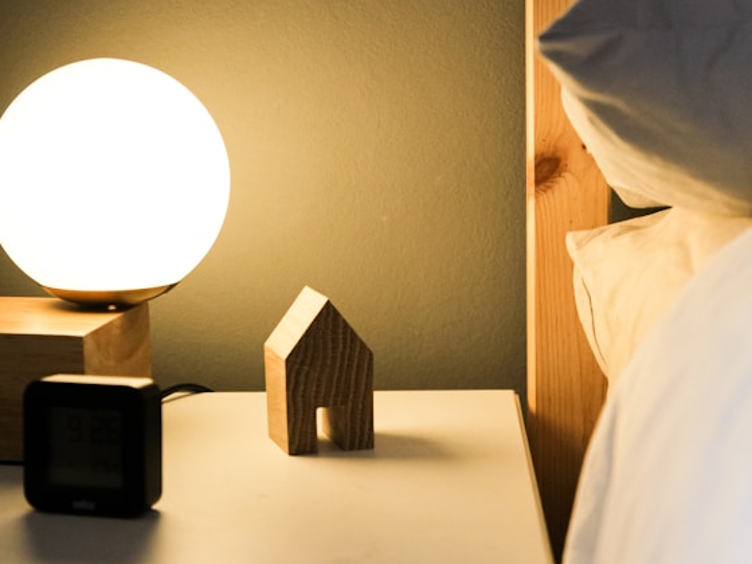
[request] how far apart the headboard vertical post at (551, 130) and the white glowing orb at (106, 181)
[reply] 26.5cm.
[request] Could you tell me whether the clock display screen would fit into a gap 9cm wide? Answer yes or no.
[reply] Yes.
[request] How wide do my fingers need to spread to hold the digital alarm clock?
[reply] 7.1cm.
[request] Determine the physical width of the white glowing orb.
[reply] 13.0cm.
